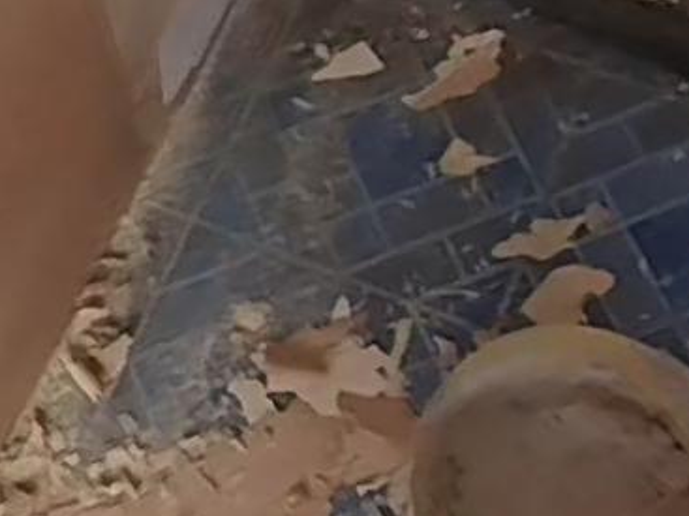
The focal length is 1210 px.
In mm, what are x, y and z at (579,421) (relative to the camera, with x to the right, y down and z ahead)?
(139, 97, 711)

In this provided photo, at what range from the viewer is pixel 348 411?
2.349 feet

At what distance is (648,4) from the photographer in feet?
2.69

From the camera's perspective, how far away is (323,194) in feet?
2.54

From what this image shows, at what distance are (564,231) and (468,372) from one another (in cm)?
12.6

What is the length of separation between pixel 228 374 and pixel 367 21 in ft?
0.86

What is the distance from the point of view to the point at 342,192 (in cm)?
77.5

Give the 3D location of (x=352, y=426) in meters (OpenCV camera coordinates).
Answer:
(0.004, 0.101, 0.713)

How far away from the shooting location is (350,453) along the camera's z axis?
0.71 m

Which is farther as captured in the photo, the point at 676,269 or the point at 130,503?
the point at 676,269

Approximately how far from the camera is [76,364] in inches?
28.64

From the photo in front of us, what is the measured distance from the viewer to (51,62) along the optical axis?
23.35 inches

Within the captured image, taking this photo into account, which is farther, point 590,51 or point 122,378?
point 590,51

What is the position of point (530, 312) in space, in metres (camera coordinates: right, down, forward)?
(0.116, 0.034, 0.750)

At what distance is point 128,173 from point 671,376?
0.35 metres

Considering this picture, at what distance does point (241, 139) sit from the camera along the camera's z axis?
2.592ft

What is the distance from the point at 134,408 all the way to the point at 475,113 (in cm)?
29.5

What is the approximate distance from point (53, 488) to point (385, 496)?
195mm

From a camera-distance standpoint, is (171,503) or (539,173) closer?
(171,503)

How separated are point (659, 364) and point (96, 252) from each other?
0.34m

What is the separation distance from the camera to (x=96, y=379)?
2.374ft
